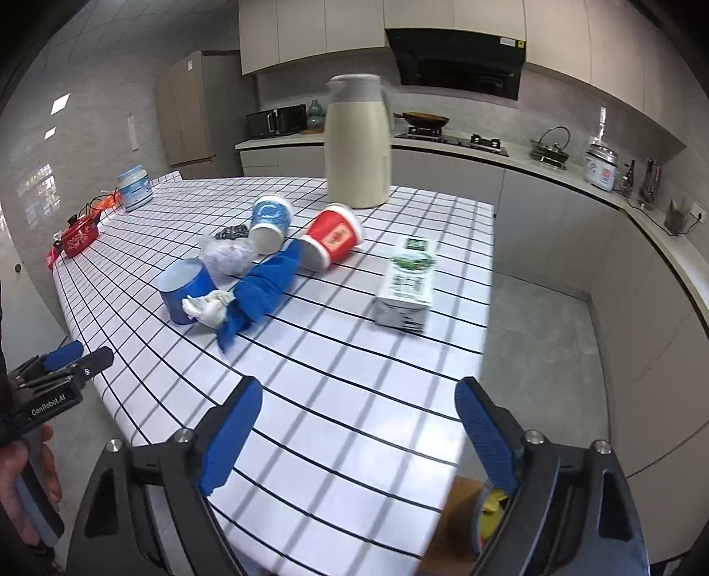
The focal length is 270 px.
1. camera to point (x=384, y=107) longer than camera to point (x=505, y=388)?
nope
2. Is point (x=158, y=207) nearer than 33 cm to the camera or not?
nope
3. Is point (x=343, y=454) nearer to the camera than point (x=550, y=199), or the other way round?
Should be point (x=343, y=454).
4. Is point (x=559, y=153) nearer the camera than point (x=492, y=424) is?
nope
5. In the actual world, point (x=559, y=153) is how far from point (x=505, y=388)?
~153.0 cm
